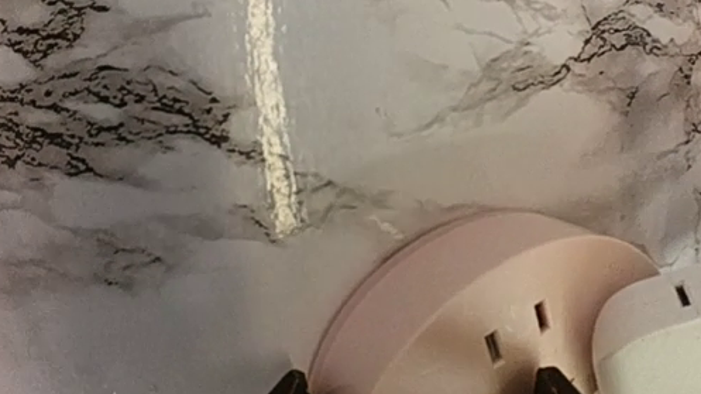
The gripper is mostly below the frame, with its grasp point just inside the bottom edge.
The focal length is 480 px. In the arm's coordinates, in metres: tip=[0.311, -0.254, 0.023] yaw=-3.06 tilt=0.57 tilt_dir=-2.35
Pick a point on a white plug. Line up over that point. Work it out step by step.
White plug: pixel (698, 341)
Spot straight below the gripper: (422, 392)
Gap right in the image ≈ 0.042 m
Gap up in the image ≈ 0.015 m
Image right, in the arm's axes = (cos(yaw), sin(yaw)) = (cos(-3.06), sin(-3.06)) = (-0.997, -0.082)
Image up, in the arm's axes = (-sin(yaw), cos(yaw)) = (0.082, -0.997)
Move = gap right × image right + gap up × image up = 0.042 × (-0.997, -0.082) + 0.015 × (0.082, -0.997) = (-0.041, -0.018) m
Goal = tip + move = (0.311, -0.254) + (-0.041, -0.018) = (0.270, -0.272) m
Distance to move = √((-0.041)² + (-0.018)²) = 0.045 m
Lined up already (within 0.02 m)? 0.045 ≥ 0.02, so no
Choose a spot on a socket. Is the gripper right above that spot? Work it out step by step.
Socket: pixel (432, 353)
Spot straight below the gripper: (422, 392)
Gap right in the image ≈ -0.003 m
Gap up in the image ≈ 0.015 m
Image right, in the arm's axes = (cos(yaw), sin(yaw)) = (cos(-3.06), sin(-3.06)) = (-0.997, -0.082)
Image up, in the arm's axes = (-sin(yaw), cos(yaw)) = (0.082, -0.997)
Move = gap right × image right + gap up × image up = -0.003 × (-0.997, -0.082) + 0.015 × (0.082, -0.997) = (0.004, -0.015) m
Goal = tip + move = (0.311, -0.254) + (0.004, -0.015) = (0.315, -0.269) m
Distance to move = √(0.004² + (-0.015)²) = 0.016 m
Lined up (within 0.02 m)? 0.016 < 0.02, so yes
